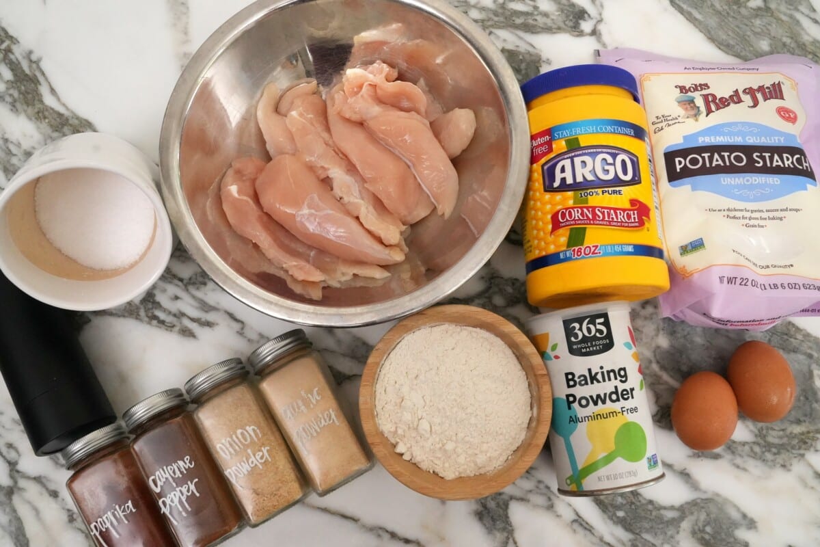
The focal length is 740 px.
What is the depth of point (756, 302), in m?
0.53
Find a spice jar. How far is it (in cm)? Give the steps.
Position in the image: (244, 440)
Edges: (210, 366), (280, 511)
Size in pixels = sqrt((280 - 210)**2 + (511 - 366)**2) = 161 px
Actual size ~ 11.1 cm
Depth = focal length * actual size / size in pixels = 740 * 11.1 / 161 = 51.0 cm
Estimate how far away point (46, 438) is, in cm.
50.2
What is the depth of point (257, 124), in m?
0.57
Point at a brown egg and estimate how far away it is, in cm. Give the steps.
Position in the image: (704, 411)
Edges: (702, 449), (706, 370)
Size in pixels = sqrt((706 - 702)**2 + (449 - 370)**2) = 79 px
Actual size ~ 5.8 cm
Depth = focal length * actual size / size in pixels = 740 * 5.8 / 79 = 54.3 cm
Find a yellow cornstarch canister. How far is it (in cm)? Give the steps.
Position in the image: (590, 191)
Edges: (582, 65), (597, 301)
Size in pixels = sqrt((597 - 582)**2 + (301 - 65)**2) = 236 px
Actual size ~ 16.0 cm
Depth = focal length * actual size / size in pixels = 740 * 16.0 / 236 = 50.2 cm
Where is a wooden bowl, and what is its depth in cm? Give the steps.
Position in the image: (466, 482)
Edges: (433, 497), (488, 312)
Size in pixels = sqrt((488 - 433)**2 + (497 - 312)**2) = 193 px
Actual size ~ 13.3 cm
Depth = focal length * actual size / size in pixels = 740 * 13.3 / 193 = 51.0 cm
